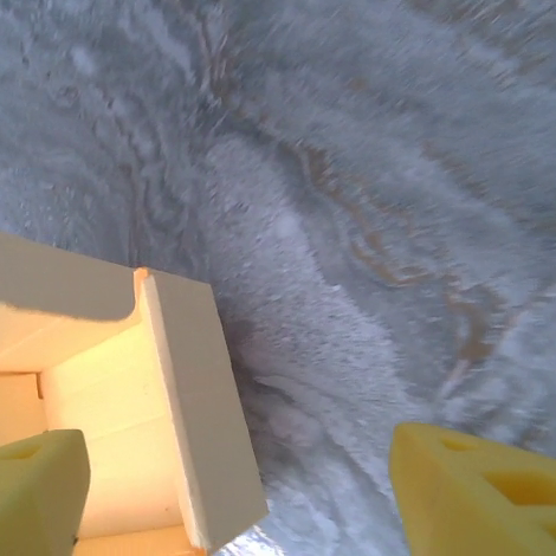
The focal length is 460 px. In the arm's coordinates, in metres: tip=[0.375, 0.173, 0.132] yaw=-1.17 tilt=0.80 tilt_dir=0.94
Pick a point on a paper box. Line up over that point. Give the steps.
Paper box: pixel (139, 360)
Spot straight below the gripper: (368, 409)
Offset right in the picture ≈ -0.097 m
Offset up in the picture ≈ 0.023 m
Picture right, in the arm's axes = (cos(yaw), sin(yaw)) = (cos(-1.17), sin(-1.17)) = (0.390, -0.921)
Picture up, in the arm's axes = (-sin(yaw), cos(yaw)) = (0.921, 0.390)
Move = offset right × picture right + offset up × picture up = -0.097 × (0.390, -0.921) + 0.023 × (0.921, 0.390) = (-0.017, 0.098) m
New position = tip + move = (0.375, 0.173) + (-0.017, 0.098) = (0.358, 0.271) m
Distance to move = √((-0.017)² + 0.098²) = 0.099 m
Lined up already (within 0.02 m)? 0.099 ≥ 0.02, so no
